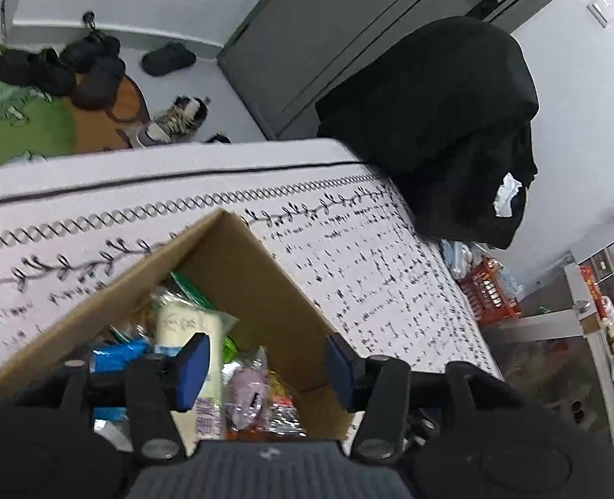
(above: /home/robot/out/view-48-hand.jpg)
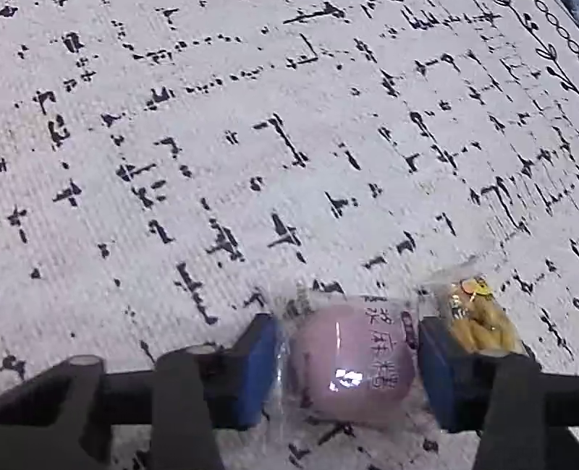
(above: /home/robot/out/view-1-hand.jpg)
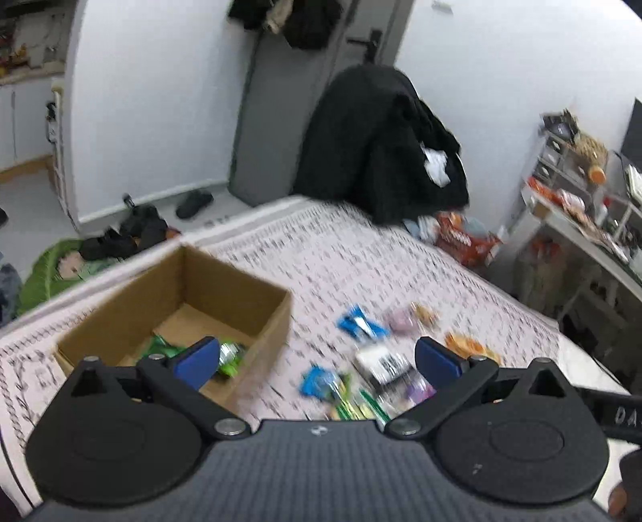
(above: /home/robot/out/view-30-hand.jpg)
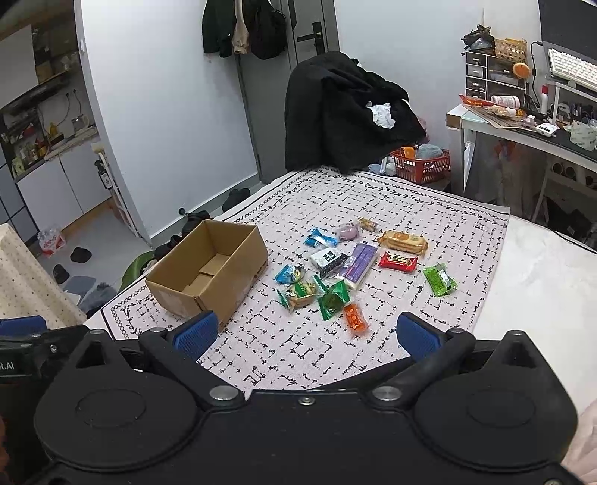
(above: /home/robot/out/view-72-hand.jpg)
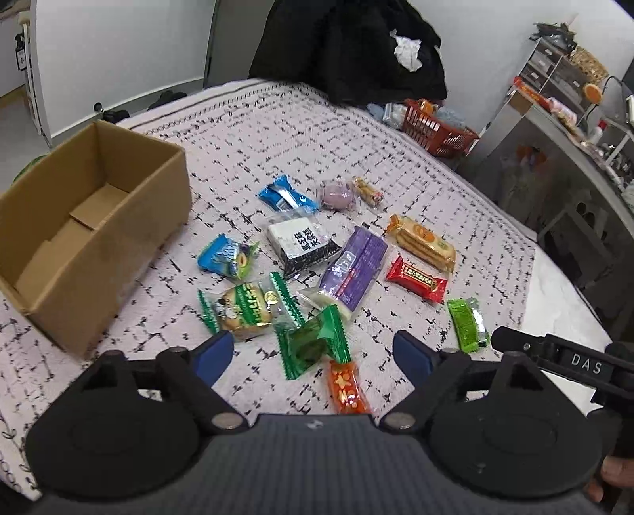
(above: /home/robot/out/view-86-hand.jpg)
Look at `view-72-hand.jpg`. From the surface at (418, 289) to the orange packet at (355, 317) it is 14.1 centimetres.
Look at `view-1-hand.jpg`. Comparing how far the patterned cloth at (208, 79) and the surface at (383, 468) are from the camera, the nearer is the surface at (383, 468).
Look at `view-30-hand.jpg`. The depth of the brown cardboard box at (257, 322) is 35.3 centimetres.
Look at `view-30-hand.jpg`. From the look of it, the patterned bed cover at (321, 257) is 54.6 centimetres from the camera.
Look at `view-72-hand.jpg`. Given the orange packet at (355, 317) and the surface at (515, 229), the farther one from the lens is the surface at (515, 229).
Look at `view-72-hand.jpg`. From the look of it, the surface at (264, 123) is 172.6 centimetres from the camera.
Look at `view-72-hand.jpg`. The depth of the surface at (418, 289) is 47.2 centimetres.
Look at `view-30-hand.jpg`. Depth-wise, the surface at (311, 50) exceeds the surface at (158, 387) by 105.0 centimetres.
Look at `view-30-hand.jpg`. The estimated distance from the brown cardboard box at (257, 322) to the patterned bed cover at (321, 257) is 22.5 centimetres.
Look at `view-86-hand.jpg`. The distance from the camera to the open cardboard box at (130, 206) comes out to 20.0 centimetres.
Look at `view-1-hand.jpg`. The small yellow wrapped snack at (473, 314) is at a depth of 18.0 centimetres.
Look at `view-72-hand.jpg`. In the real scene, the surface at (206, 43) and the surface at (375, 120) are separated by 122.9 centimetres, point to point.
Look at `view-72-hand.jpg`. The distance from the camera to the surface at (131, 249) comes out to 158.0 centimetres.
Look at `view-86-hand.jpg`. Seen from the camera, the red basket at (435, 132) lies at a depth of 54.3 centimetres.
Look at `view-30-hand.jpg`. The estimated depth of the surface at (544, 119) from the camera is 67.6 centimetres.
